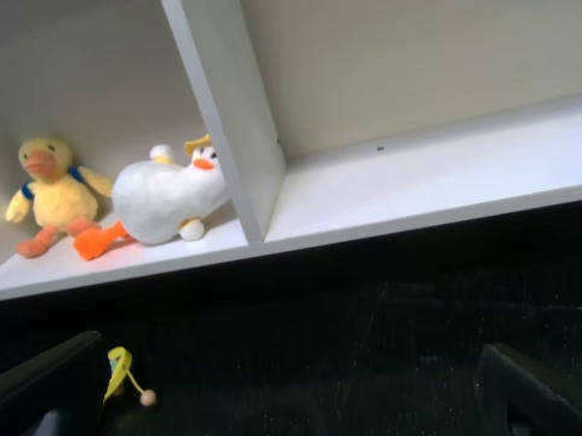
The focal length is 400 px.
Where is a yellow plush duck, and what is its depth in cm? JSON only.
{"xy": [58, 194], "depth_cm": 43.2}
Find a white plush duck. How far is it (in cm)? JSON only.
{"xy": [166, 195], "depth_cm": 34.1}
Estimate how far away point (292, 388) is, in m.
0.30
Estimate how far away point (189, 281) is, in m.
0.47
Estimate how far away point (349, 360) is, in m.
0.31
